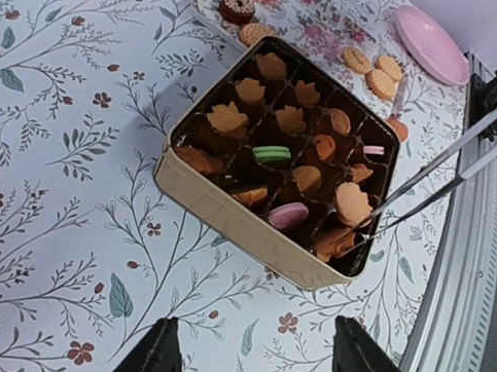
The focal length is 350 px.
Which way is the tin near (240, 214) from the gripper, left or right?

left

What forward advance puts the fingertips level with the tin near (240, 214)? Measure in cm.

13.7 cm

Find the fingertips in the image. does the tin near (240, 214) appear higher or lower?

higher

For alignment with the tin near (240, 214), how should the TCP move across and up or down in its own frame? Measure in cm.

1.2 cm left, then 5.2 cm down

